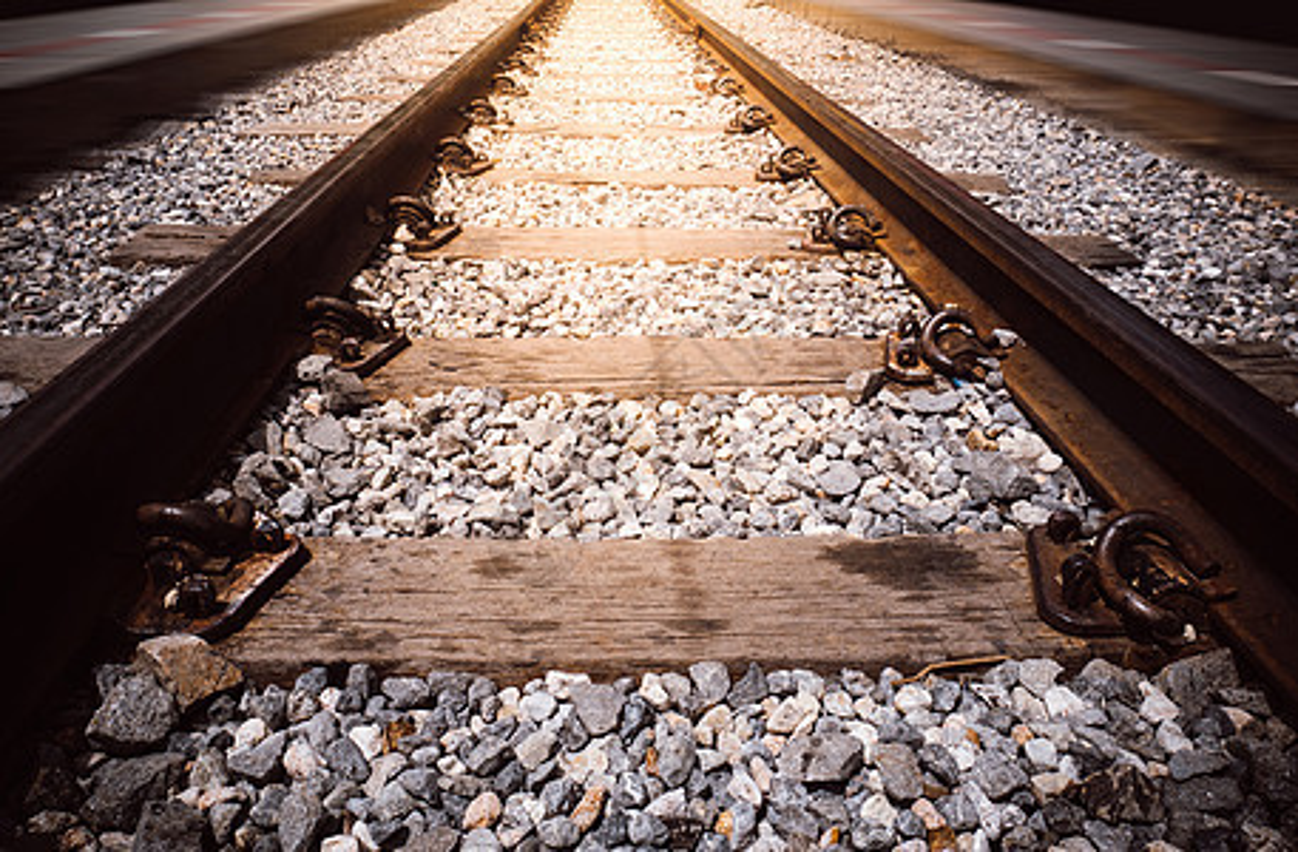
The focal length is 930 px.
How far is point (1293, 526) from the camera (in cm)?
72.2
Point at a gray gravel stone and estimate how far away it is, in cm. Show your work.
Location: (129, 790)
Edges: (83, 819), (183, 756)
Apparent size = √((183 - 83)² + (819 - 756)²) = 118 px
True size ≈ 7.9 cm
Depth = focal length · true size / apparent size = 930 · 7.9 / 118 = 62.3 cm
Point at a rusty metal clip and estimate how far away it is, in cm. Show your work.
Location: (1123, 577)
Edges: (1029, 563), (1231, 594)
Apparent size = √((1231 - 1029)² + (594 - 563)²) = 204 px
True size ≈ 16.5 cm
Depth = focal length · true size / apparent size = 930 · 16.5 / 204 = 75.2 cm
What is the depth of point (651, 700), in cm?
70.8
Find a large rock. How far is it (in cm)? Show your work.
Location: (188, 668)
Edges: (137, 648), (237, 685)
Apparent size = √((237 - 137)² + (685 - 648)²) = 107 px
True size ≈ 7.9 cm
Depth = focal length · true size / apparent size = 930 · 7.9 / 107 = 68.7 cm
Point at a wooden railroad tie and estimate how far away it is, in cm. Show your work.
Location: (654, 603)
Edges: (220, 646), (1123, 646)
Apparent size = 1123 - 220 = 903 px
True size ≈ 74.7 cm
Depth = focal length · true size / apparent size = 930 · 74.7 / 903 = 76.9 cm
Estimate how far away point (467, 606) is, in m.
0.767
